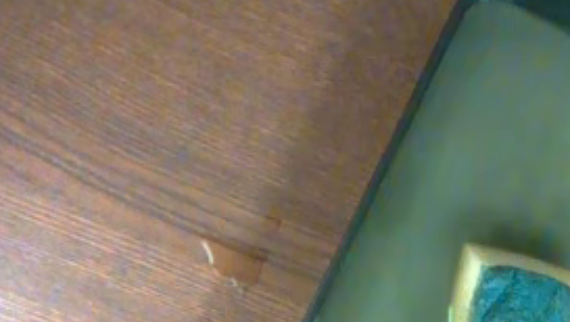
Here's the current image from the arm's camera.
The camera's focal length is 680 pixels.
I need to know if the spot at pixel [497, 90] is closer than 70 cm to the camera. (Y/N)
Y
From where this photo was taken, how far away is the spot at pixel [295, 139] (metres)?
about 0.323 m
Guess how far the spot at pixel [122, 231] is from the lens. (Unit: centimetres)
about 33.3 cm
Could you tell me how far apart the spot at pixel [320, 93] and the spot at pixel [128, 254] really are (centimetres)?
about 11.4 cm
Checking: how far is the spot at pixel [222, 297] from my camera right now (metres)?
about 0.331 m
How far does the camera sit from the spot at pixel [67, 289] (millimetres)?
about 337 mm
